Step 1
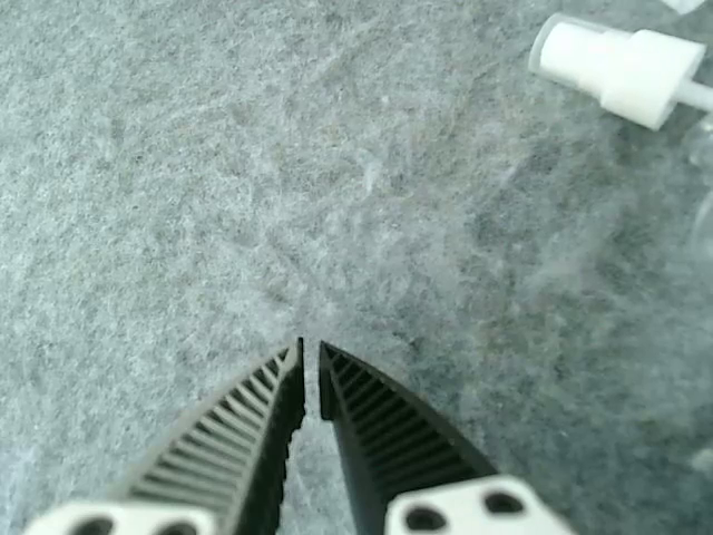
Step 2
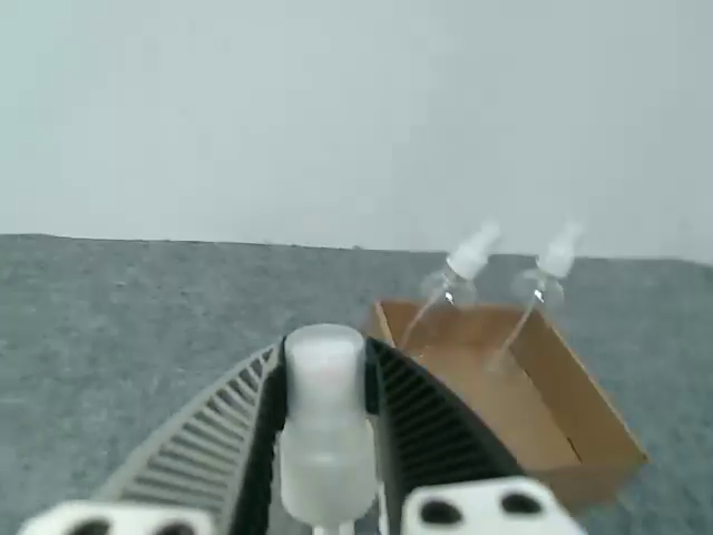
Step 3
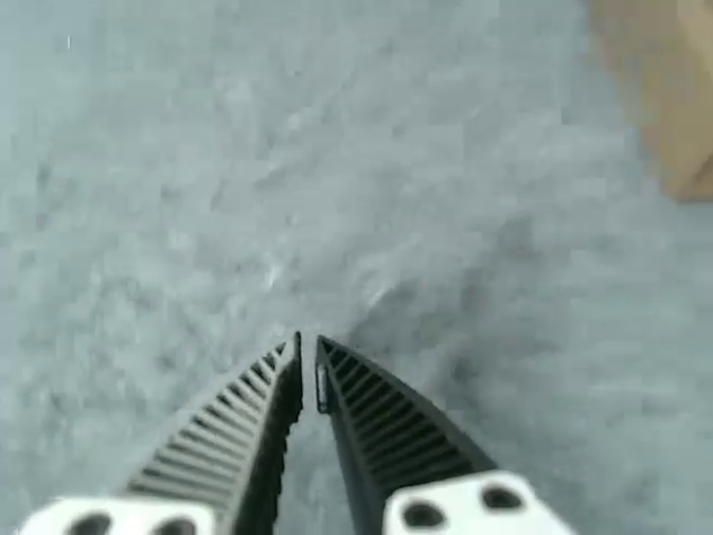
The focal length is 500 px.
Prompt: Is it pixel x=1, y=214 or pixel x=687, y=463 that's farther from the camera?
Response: Pixel x=1, y=214

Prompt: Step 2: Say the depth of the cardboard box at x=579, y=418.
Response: 0.42 m

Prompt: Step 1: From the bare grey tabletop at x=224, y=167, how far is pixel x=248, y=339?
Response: 0.07 m

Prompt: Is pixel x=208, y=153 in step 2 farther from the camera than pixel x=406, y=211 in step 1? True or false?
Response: True

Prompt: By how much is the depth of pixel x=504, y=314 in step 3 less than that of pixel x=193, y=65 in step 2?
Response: 0.26 m

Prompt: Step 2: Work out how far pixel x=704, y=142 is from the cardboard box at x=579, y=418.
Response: 0.39 m

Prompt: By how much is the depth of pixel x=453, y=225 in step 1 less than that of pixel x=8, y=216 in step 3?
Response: 0.05 m

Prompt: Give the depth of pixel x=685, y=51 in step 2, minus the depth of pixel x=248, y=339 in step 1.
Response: 0.32 m

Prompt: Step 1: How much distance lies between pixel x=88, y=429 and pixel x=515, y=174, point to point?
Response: 0.19 m

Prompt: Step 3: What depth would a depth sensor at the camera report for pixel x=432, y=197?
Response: 0.21 m

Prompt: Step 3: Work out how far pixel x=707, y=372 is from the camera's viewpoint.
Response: 0.18 m

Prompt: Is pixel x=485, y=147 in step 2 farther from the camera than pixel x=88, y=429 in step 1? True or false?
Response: True

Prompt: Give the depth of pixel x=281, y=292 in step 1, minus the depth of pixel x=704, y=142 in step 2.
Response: -0.41 m

